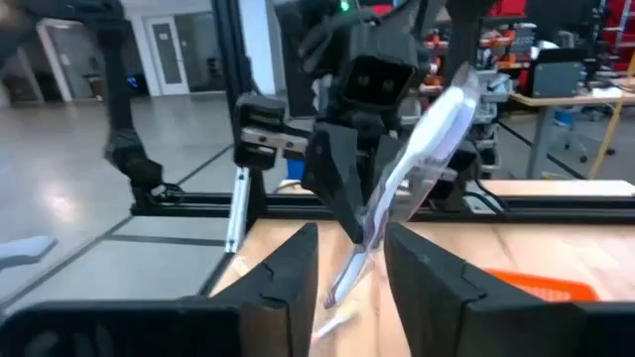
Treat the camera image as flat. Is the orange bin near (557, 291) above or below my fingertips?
Below.
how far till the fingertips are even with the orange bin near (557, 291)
17.8 cm.
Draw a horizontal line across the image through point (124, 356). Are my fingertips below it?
No.
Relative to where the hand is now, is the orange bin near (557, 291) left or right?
Right.
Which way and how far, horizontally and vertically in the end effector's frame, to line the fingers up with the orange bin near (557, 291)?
24.2 cm right; 17.3 cm down.
